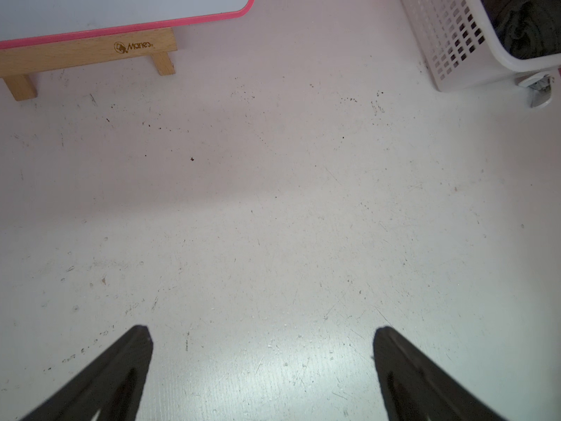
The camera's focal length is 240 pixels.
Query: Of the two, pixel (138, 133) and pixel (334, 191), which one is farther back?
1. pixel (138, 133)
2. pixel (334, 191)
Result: 2
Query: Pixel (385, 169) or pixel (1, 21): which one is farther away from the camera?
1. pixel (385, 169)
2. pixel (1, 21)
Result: 1
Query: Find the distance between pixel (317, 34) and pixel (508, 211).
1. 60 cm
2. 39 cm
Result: 2
